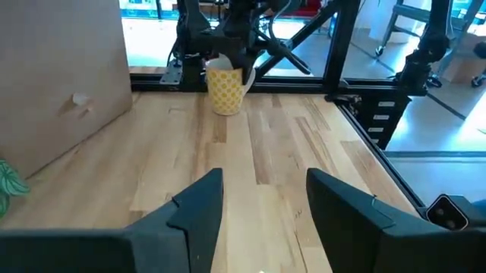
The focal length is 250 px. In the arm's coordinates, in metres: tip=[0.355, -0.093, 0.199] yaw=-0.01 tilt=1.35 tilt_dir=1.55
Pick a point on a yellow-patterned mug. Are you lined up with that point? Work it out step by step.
Yellow-patterned mug: pixel (226, 88)
Going straight down, the gripper lands: below the image
Gap right in the image ≈ -0.042 m
Gap up in the image ≈ 0.389 m
Image right, in the arm's axes = (cos(yaw), sin(yaw)) = (cos(-0.01), sin(-0.01)) = (1.000, -0.010)
Image up, in the arm's axes = (-sin(yaw), cos(yaw)) = (0.010, 1.000)
Move = gap right × image right + gap up × image up = -0.042 × (1.000, -0.010) + 0.389 × (0.010, 1.000) = (-0.038, 0.389) m
Target = tip + move = (0.355, -0.093) + (-0.038, 0.389) = (0.317, 0.296) m
Length of the move = √((-0.038)² + 0.389²) = 0.391 m
Lined up (within 0.02 m)? 0.391 ≥ 0.02, so no
